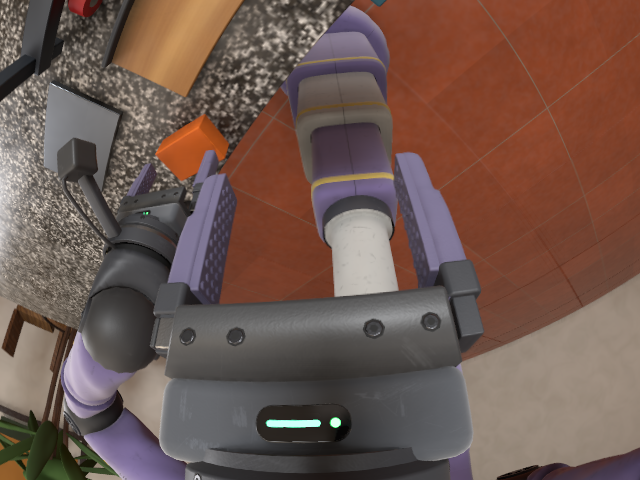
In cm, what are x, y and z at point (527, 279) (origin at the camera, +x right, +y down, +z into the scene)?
(213.3, 40.6, 270.0)

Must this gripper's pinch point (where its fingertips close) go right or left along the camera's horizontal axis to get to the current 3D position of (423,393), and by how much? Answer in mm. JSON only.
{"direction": "right", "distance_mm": 24}

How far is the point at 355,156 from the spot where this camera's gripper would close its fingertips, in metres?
0.421

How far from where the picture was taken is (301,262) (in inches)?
89.58

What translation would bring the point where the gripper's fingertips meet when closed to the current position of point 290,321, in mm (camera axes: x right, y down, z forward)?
(-3, 45, -58)

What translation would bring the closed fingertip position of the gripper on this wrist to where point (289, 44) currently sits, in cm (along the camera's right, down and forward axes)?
(-2.5, -15.9, 12.8)

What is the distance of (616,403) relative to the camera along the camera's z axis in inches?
102.38

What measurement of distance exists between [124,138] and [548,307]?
4.723 metres

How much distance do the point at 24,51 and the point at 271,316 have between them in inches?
13.27

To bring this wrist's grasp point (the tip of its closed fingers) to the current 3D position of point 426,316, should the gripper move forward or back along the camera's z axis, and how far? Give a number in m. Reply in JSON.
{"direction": "back", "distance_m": 0.062}

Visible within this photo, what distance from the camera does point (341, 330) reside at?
6.6 centimetres

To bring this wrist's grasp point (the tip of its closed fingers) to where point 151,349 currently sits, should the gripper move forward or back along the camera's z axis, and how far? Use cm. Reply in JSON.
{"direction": "forward", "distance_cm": 5.6}

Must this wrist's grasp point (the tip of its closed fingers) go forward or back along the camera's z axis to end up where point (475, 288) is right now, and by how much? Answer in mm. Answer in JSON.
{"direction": "back", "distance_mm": 51}

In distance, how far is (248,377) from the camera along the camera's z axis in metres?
0.062

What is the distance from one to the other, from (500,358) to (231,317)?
19.387 feet

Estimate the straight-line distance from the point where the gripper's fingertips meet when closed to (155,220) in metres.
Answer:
0.157

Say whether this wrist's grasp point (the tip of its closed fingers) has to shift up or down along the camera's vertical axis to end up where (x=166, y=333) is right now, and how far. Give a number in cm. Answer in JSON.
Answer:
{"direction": "down", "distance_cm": 5.3}

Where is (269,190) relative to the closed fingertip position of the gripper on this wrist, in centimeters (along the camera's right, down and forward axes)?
(-27.6, -24.8, 157.2)

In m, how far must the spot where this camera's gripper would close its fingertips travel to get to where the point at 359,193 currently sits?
0.364

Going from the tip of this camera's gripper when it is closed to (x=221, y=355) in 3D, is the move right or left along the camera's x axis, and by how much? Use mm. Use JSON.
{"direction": "left", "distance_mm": 19}
